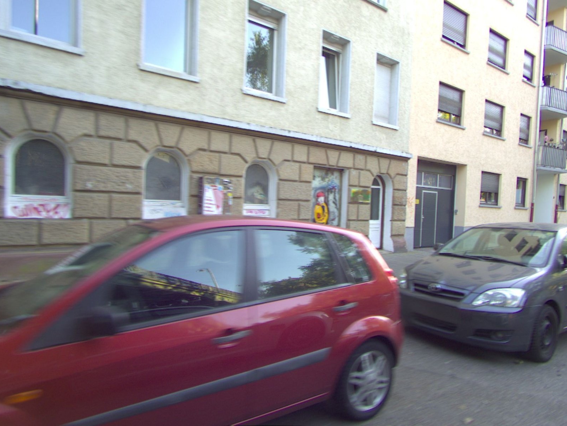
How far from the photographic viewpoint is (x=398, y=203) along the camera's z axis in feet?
37.6

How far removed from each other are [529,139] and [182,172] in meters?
17.0

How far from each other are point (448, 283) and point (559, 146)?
1902cm

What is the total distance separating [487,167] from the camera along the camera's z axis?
1483 cm

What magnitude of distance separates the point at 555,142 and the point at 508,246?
17028 millimetres

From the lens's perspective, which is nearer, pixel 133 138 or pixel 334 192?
pixel 133 138

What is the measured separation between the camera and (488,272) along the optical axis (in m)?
4.15

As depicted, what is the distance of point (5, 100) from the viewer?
5.35 m

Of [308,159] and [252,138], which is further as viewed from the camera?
[308,159]

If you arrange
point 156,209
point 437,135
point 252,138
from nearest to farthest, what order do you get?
point 156,209 < point 252,138 < point 437,135

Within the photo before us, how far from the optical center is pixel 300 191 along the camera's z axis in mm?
8944

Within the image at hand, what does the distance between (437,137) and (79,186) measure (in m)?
11.3

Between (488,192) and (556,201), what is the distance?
7435 mm

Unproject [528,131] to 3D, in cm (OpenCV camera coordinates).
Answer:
(1153, -368, 1710)

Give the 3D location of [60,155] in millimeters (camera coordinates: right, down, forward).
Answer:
(-3957, -984, 5993)

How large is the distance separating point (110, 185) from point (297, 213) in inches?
176

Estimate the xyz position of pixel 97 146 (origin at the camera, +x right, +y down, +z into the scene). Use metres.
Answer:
(-3.34, -1.14, 6.10)

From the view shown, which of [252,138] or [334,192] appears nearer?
[252,138]

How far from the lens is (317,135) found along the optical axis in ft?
29.9

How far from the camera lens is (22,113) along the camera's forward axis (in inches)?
214

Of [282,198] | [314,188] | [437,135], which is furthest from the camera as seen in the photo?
[437,135]

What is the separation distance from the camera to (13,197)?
5618mm

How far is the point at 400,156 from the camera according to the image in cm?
1130
